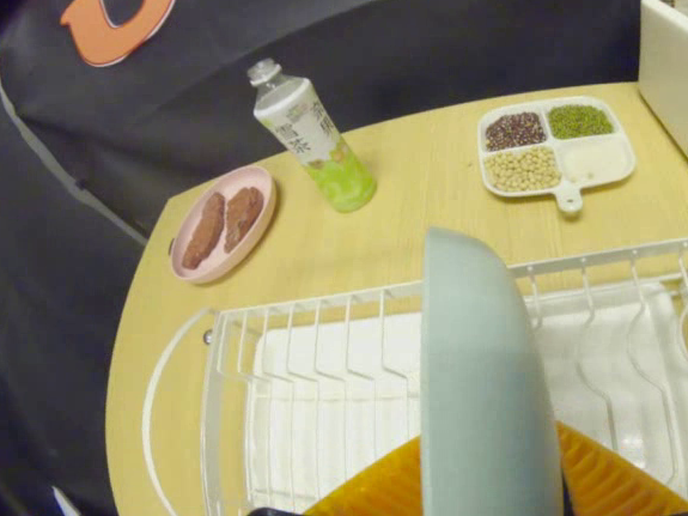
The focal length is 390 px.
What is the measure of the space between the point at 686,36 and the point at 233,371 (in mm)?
619

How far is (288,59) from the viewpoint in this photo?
538 millimetres

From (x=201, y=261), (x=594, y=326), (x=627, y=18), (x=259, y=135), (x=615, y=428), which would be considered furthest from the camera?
(x=259, y=135)

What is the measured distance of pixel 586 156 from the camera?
0.338m

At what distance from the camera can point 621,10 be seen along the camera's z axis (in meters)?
0.330

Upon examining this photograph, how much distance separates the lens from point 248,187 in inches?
24.54

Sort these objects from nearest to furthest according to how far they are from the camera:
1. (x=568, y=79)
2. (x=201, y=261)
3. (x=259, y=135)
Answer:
(x=568, y=79)
(x=201, y=261)
(x=259, y=135)

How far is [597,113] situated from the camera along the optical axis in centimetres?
34.8

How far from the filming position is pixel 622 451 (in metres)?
0.187

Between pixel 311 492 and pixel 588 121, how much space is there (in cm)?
53.6

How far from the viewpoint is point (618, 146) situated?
319 millimetres

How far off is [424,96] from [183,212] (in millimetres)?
556

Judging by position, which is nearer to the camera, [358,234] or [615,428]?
[615,428]

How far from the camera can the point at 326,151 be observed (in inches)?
15.30

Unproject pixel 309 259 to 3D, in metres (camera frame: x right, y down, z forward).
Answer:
(-0.043, 0.001, 0.473)

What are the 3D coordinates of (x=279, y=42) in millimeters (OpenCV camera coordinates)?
(-143, -376, 513)

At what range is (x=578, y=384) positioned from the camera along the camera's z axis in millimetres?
235

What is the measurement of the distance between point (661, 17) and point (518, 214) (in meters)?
0.292

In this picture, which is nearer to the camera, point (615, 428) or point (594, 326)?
point (615, 428)

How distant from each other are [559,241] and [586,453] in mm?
270

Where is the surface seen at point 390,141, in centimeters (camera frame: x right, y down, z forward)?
(5.7, -19.2, 53.7)

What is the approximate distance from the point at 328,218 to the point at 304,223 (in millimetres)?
40

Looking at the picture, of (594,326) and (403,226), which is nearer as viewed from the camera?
(594,326)
